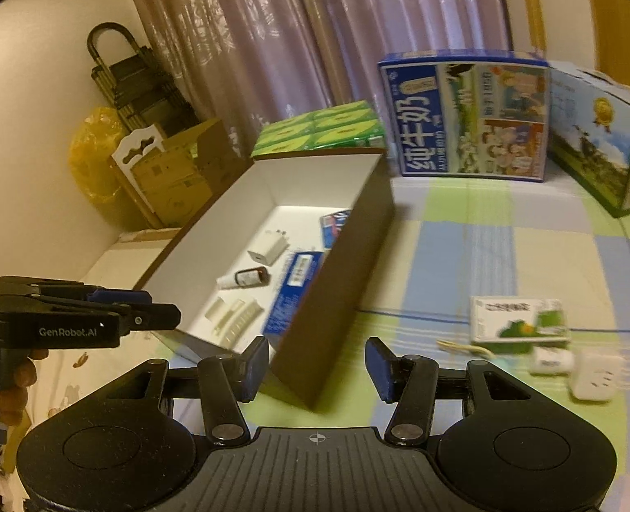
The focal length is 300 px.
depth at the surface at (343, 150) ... 44.5 centimeters
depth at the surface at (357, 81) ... 128.9 centimeters
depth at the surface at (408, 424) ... 5.8 centimeters
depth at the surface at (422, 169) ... 52.6 centimeters
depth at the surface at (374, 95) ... 132.6 centimeters
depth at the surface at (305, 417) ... 29.0 centimeters
